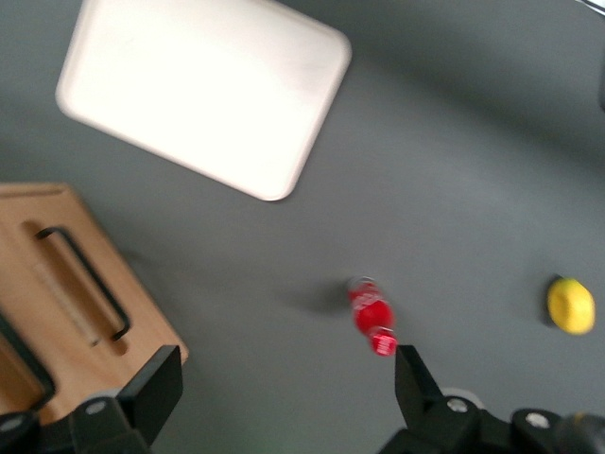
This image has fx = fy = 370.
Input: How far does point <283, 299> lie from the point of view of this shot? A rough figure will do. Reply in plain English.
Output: The distance between the lens and point <283, 299> is 60 centimeters.
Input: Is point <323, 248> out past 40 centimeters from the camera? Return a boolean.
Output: True
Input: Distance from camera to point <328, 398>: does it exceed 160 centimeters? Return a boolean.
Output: False
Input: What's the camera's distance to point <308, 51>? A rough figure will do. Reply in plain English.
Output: The z-distance from the camera to point <308, 51> is 54 centimeters.
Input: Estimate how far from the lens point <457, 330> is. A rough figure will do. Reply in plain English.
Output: The distance from the camera to point <457, 330> is 61 centimeters.
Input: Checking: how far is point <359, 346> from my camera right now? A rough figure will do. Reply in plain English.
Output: The distance from the camera to point <359, 346> is 61 centimeters.
